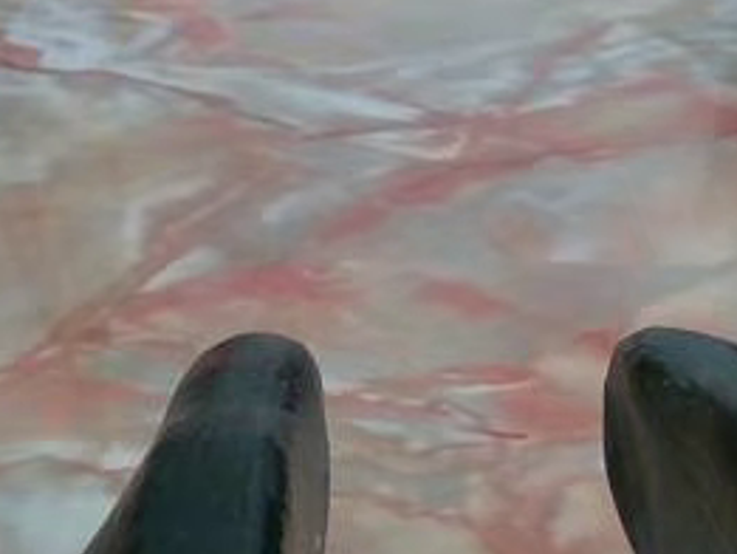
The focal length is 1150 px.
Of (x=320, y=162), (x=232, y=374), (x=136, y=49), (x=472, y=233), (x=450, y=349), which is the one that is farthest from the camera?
(x=136, y=49)

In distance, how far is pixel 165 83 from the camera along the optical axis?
1.576 ft

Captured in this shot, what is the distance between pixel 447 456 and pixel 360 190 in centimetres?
14.7

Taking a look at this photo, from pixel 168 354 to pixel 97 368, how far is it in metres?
0.019

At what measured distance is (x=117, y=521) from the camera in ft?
0.234

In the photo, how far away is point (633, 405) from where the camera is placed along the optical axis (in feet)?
0.318

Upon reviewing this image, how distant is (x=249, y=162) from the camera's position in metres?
0.409

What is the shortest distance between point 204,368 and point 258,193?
0.290 metres

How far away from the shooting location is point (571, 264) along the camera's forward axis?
34.5 centimetres

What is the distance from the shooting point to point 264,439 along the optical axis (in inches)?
3.07

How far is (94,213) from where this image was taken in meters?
0.370

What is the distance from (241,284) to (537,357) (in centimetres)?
8.8

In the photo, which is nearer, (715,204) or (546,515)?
(546,515)

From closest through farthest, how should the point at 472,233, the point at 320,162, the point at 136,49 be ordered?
the point at 472,233
the point at 320,162
the point at 136,49

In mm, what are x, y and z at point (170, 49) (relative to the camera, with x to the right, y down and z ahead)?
(-91, -103, 523)

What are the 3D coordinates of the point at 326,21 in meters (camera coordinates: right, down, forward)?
(-0.021, -0.126, 0.569)

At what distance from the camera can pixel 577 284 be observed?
333mm

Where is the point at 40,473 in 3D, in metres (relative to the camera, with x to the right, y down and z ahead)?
(-0.073, 0.044, 0.253)

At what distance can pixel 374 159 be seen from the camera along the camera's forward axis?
0.414 meters

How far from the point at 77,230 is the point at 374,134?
0.127 m

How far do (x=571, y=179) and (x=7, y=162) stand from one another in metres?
0.200

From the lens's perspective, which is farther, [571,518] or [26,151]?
[26,151]

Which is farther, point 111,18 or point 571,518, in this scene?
point 111,18
